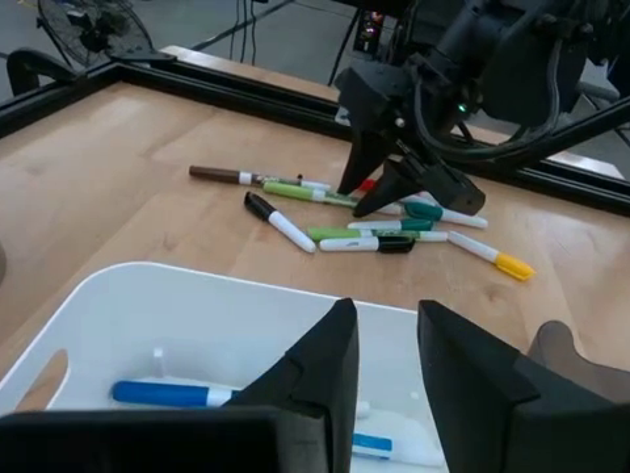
closer to viewer pixel (58, 32) vs pixel (419, 256): pixel (419, 256)
closer to viewer pixel (474, 30) vs pixel (79, 300): pixel (79, 300)
closer to viewer pixel (505, 101) vs pixel (345, 406): pixel (345, 406)
Euclidean distance pixel (474, 30) to pixel (58, 32): 99.3in
pixel (419, 256) to pixel (79, 300) dist: 10.7in
